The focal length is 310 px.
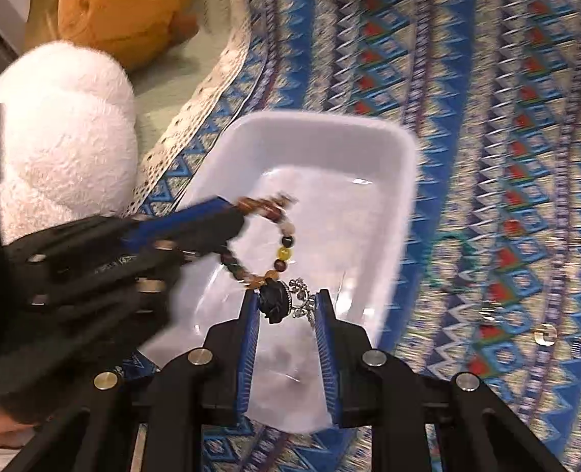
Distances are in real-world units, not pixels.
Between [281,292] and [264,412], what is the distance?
0.400ft

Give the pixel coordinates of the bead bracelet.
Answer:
(280, 241)

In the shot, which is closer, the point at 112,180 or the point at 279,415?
the point at 279,415

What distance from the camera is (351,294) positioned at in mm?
291

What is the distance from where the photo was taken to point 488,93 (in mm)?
292

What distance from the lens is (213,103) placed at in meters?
0.391

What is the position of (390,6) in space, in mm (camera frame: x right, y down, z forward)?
(124, -275, 292)

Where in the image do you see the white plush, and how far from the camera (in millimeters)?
(66, 138), 207 millimeters

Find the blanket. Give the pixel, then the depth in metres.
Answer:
(515,81), 0.265 metres

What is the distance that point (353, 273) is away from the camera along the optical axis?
301 mm

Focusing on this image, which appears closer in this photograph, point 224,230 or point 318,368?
point 224,230

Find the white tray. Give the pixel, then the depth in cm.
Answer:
(393, 205), 24.9 cm

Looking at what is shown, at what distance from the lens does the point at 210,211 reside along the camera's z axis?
6.20 inches

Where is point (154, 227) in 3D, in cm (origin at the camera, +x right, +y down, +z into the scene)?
(-6.8, -0.3, 14.6)

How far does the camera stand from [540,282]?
232 millimetres

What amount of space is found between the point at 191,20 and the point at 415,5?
282mm

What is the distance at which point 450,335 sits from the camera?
24.5cm

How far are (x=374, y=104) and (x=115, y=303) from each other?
0.366 m

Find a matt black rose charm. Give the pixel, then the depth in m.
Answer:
[276, 302], 0.132 m

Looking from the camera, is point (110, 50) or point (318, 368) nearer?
point (318, 368)

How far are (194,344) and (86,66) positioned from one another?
315 millimetres

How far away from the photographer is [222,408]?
0.068 meters
